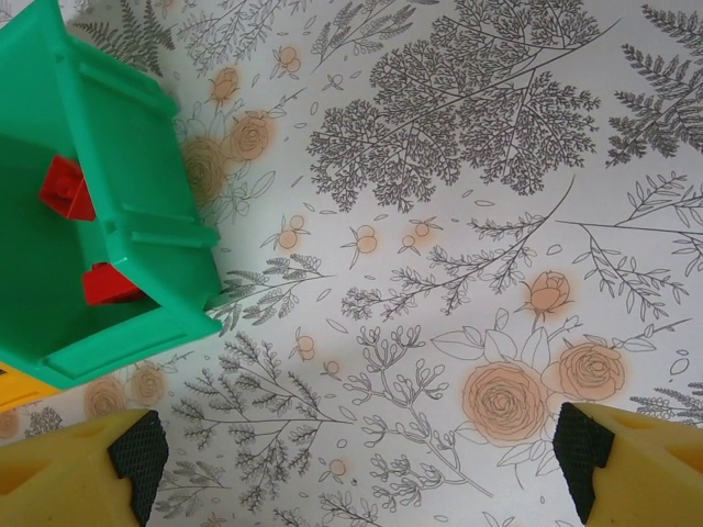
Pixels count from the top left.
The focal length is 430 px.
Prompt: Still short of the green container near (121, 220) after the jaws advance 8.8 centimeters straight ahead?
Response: Yes

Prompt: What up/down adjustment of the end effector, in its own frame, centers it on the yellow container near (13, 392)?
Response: Shift 11.8 centimeters down.

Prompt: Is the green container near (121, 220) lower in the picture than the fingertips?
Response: No.

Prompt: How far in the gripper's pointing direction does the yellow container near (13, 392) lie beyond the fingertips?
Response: Roughly 14.3 centimeters ahead of the tips.

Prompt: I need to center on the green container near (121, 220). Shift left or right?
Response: Left, judging by the image.

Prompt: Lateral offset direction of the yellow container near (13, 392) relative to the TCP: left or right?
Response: left

